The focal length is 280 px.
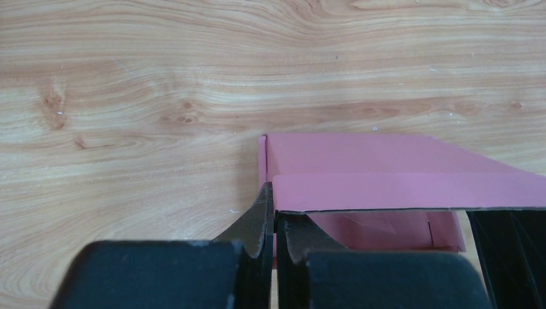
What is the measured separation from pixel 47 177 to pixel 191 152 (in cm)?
9.8

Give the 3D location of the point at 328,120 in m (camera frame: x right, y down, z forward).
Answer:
(0.039, -0.029, 0.217)

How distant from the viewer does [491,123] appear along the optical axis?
0.766 feet

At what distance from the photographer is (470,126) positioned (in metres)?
0.23

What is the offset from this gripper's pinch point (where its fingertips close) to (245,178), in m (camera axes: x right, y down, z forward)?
(-0.022, -0.002, 0.055)

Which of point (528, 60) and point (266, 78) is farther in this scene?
point (528, 60)

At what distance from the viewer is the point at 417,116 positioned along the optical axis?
226 mm

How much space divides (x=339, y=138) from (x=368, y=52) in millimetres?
85

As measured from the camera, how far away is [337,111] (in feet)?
0.71

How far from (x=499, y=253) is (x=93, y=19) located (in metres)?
0.30

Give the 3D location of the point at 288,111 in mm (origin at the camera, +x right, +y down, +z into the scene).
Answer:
(8, -35, 213)

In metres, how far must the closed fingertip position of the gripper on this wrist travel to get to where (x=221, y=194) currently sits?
0.07

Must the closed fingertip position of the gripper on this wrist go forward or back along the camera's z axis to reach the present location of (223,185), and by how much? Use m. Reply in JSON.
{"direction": "forward", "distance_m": 0.052}

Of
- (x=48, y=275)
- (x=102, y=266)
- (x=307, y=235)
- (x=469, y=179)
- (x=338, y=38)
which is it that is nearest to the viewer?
(x=102, y=266)

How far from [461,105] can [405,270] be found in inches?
9.86

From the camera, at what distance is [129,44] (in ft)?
0.67

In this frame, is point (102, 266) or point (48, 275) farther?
point (48, 275)

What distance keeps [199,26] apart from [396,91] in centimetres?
16.5

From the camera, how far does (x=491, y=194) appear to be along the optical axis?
0.11 m

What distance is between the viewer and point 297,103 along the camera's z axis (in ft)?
0.70

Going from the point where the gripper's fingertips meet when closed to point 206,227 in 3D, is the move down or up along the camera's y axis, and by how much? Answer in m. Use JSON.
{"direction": "down", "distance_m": 0.032}

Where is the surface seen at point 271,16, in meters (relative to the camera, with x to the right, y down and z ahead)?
(-0.005, -0.112, 0.220)

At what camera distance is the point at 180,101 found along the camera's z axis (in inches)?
8.05

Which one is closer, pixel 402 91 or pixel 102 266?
pixel 102 266

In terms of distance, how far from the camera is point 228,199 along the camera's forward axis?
0.20 m

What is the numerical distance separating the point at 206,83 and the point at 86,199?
117 millimetres

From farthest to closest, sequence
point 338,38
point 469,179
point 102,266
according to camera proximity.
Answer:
point 338,38, point 469,179, point 102,266
